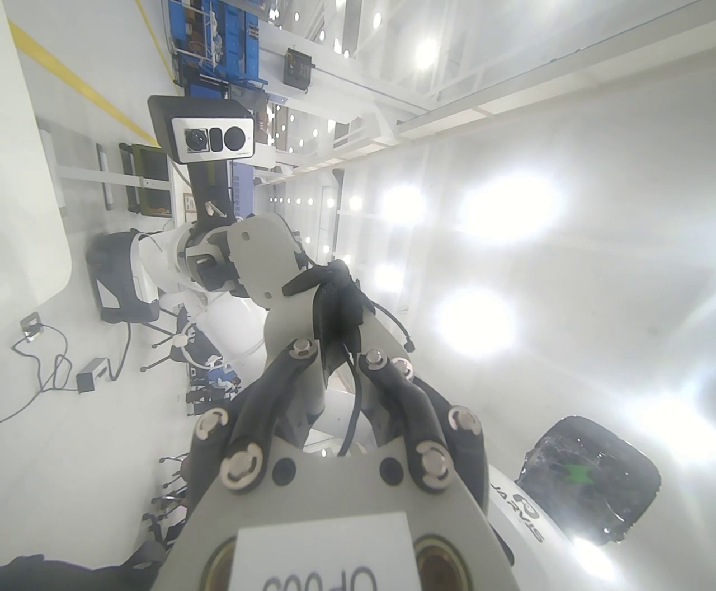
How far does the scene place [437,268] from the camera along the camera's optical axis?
4.45 meters

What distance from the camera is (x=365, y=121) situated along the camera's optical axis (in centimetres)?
504.2

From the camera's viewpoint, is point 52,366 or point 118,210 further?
point 118,210

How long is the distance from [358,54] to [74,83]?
506.6 cm

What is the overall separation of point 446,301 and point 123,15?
5037 mm

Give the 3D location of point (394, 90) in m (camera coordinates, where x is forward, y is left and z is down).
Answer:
(4.648, -0.939, -3.777)

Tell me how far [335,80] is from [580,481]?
5.99 metres

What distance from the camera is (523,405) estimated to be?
3.25m

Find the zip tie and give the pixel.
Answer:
(354, 393)

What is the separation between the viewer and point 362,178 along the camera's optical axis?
5.99 meters

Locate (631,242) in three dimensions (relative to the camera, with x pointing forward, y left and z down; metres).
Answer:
(2.612, -3.016, -0.534)

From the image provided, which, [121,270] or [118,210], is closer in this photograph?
[121,270]

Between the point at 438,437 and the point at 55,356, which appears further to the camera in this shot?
the point at 55,356

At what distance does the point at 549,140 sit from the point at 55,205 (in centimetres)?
471.0

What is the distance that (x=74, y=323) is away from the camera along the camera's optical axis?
155.0 cm

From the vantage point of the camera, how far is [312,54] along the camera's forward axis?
169.94 inches

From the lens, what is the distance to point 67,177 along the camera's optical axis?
57.25 inches

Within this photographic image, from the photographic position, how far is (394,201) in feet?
17.18
